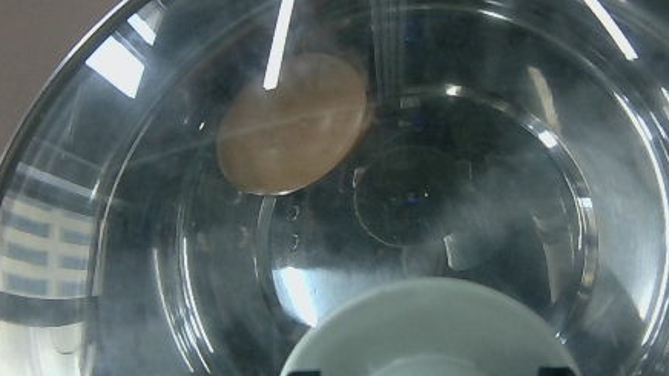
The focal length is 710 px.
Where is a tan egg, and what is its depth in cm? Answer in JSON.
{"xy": [284, 135], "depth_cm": 24.2}
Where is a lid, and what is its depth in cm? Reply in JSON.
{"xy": [332, 161], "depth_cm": 24.7}
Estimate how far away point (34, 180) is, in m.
0.188
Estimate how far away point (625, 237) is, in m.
0.263
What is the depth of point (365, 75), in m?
0.243
